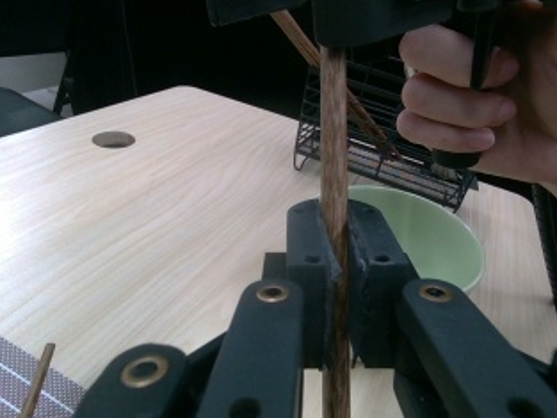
| the brown chopstick at (331, 173) compared to pixel (452, 269), nearer | brown chopstick at (331, 173) |
| pixel (435, 27)-to-pixel (139, 52) depth gap (centimeters) | 133.2 |
| direct distance the brown chopstick at (331, 173)–pixel (452, 269) (centimeters) | 20.9 |
| 3D dist pixel (59, 105) to pixel (139, 52) (centimeters) | 52.7 |
| pixel (392, 349) range from camera (centimeters) | 7.9 |
| pixel (143, 41) vs pixel (59, 105) nearer | pixel (59, 105) |
